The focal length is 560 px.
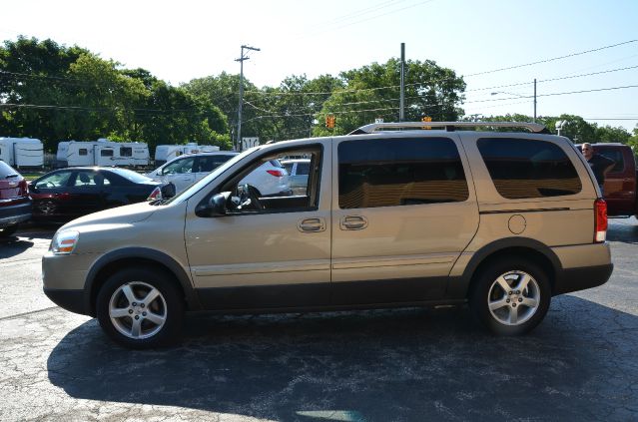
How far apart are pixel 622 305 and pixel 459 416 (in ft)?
11.4

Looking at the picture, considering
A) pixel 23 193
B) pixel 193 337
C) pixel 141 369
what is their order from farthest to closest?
1. pixel 23 193
2. pixel 193 337
3. pixel 141 369

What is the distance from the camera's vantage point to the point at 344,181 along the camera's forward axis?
182 inches

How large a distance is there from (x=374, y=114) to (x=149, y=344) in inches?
2519

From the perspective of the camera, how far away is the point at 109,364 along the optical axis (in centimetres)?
435

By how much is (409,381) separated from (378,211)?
1382 millimetres

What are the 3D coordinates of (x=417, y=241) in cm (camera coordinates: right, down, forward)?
(83, 26, 466)

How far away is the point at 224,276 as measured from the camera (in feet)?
14.9

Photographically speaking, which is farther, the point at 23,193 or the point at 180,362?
the point at 23,193

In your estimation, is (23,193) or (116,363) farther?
(23,193)

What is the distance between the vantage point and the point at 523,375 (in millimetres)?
4020

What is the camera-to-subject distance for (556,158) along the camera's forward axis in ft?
16.2

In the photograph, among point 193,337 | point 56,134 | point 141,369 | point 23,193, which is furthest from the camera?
point 56,134

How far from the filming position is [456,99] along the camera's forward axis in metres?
66.9

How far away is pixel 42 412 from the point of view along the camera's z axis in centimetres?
351

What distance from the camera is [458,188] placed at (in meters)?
4.75

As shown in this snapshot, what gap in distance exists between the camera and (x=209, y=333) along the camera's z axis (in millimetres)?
5109

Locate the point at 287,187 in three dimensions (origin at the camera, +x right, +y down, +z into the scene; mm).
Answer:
(-821, -615, 14320)

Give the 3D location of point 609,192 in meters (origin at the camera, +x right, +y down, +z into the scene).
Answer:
(6.11, -0.40, 11.73)

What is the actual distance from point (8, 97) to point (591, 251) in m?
57.2

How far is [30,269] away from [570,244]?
7.18 meters

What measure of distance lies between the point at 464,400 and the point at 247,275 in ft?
6.32

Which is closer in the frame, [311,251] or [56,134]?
[311,251]
